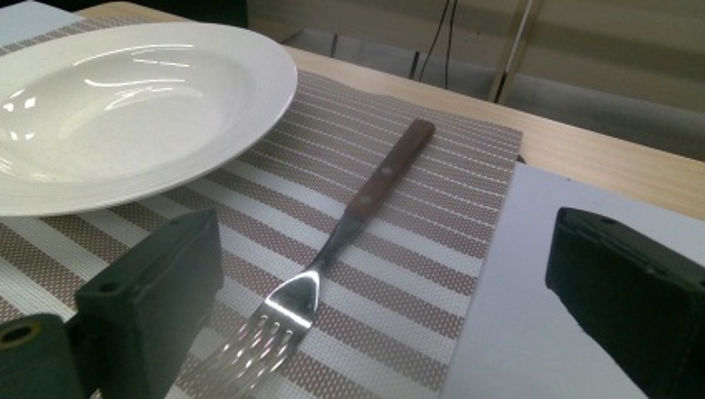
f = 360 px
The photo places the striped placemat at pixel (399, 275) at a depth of 169 millimetres.
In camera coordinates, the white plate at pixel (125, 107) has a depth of 257 millimetres.
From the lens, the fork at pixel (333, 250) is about 178 millimetres away.
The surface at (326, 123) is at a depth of 256 millimetres.
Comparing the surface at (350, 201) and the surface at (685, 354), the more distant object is the surface at (350, 201).
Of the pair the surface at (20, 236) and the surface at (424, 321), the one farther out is the surface at (20, 236).
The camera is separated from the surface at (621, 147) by 271 millimetres.
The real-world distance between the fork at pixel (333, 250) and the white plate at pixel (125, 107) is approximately 195 millimetres.
